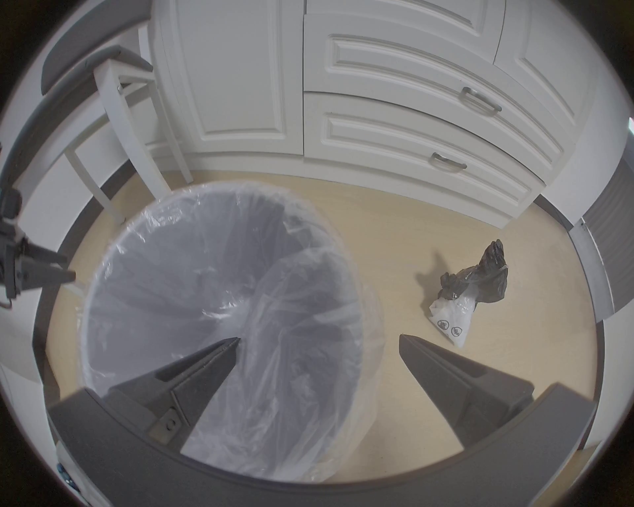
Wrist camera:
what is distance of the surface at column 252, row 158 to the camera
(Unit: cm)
approximately 49.6 centimetres
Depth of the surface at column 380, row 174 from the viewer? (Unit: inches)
approximately 18.2 inches
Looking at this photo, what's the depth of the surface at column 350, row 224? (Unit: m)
approximately 0.436 metres
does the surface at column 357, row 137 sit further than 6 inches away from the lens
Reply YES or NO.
YES
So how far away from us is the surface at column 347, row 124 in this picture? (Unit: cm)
approximately 35.7 centimetres
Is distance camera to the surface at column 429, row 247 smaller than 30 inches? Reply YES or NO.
YES
